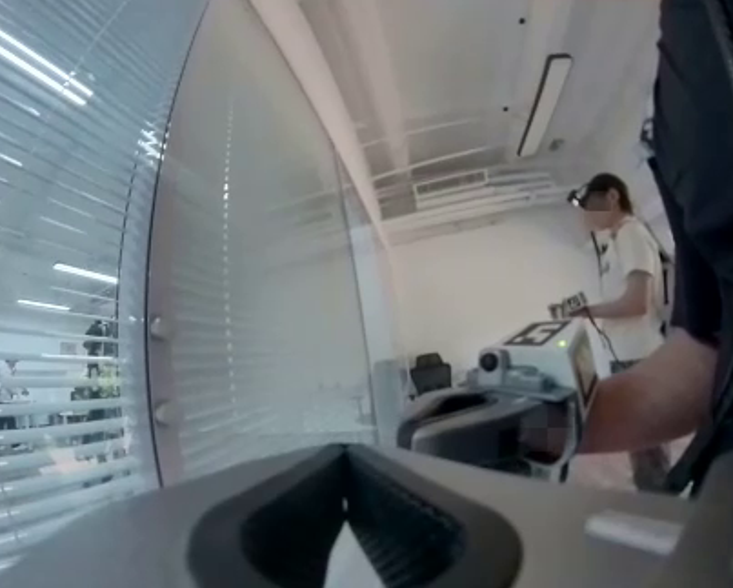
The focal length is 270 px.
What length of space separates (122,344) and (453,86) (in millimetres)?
2939

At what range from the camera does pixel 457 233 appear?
3.356m

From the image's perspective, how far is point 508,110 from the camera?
2377 mm

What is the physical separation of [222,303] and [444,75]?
2705 millimetres

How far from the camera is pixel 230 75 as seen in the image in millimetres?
500

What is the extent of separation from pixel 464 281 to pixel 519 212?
117.0 centimetres

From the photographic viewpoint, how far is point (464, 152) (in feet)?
9.560

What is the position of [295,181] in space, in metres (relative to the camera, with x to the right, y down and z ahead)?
(-0.212, -0.352, 0.798)

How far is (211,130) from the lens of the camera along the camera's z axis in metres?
0.422

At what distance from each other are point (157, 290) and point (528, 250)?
11.907ft

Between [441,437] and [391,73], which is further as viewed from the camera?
[391,73]

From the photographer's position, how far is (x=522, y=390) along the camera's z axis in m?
0.195

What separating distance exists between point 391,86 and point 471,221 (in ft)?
6.030

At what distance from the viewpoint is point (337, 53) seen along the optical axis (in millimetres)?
1794

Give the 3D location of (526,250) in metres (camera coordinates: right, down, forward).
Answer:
(1.920, -0.529, 3.121)

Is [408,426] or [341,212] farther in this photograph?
[341,212]

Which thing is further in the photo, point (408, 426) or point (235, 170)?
point (235, 170)

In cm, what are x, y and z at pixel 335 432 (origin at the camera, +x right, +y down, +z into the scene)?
(-8.0, 39.1, 71.7)

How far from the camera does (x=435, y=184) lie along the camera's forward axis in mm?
3108

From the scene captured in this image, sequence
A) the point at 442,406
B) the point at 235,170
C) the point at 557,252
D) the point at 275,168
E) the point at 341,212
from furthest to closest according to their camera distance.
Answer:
the point at 557,252 > the point at 341,212 > the point at 275,168 > the point at 235,170 > the point at 442,406

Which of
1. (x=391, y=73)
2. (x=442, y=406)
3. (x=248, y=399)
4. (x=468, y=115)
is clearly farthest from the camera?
(x=468, y=115)

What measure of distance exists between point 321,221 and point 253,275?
52.7 cm

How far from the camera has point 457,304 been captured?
3.138m
